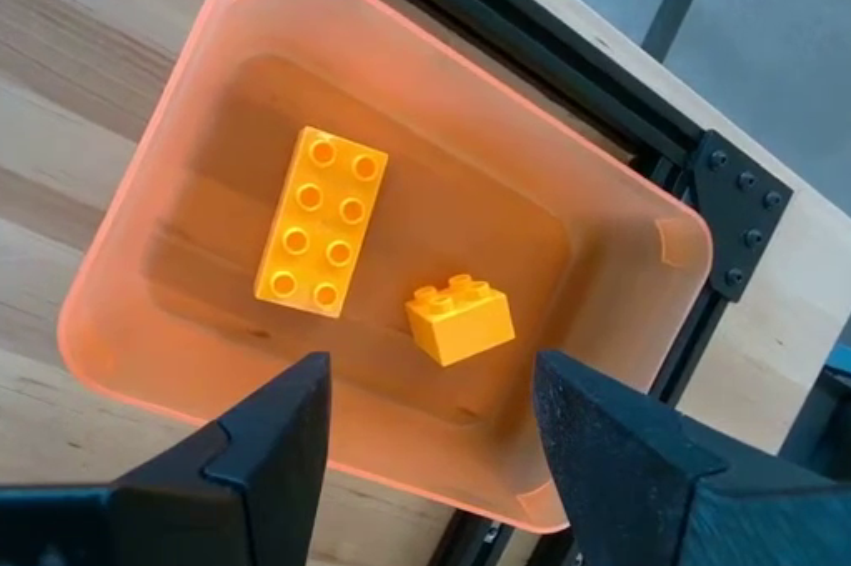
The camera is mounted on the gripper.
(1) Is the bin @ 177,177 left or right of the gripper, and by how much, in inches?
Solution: Left by 3 in
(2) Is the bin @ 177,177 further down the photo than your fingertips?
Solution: No
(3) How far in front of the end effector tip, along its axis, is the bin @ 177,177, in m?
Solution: Approximately 0.10 m
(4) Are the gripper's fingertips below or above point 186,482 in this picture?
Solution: Above
